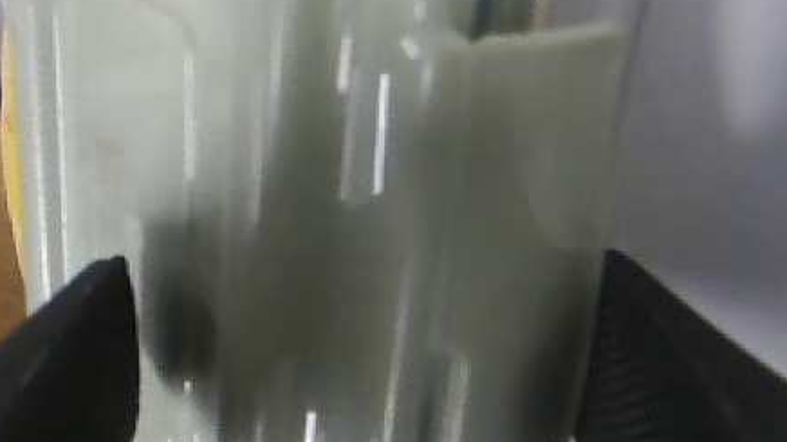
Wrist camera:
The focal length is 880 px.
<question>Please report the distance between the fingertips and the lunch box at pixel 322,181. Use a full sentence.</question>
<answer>The separation between the fingertips and the lunch box at pixel 322,181 measures 0.040 m.</answer>
